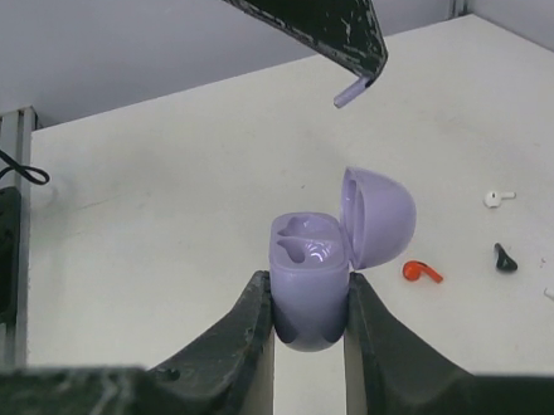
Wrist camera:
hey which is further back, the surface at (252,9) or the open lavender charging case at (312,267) the surface at (252,9)
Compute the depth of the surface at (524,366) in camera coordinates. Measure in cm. ~32.1 centimeters
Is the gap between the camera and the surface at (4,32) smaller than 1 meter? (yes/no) yes
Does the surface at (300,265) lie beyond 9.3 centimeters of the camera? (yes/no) yes
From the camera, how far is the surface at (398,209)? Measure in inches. ~4.8 inches
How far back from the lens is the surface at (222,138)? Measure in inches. ~23.5 inches
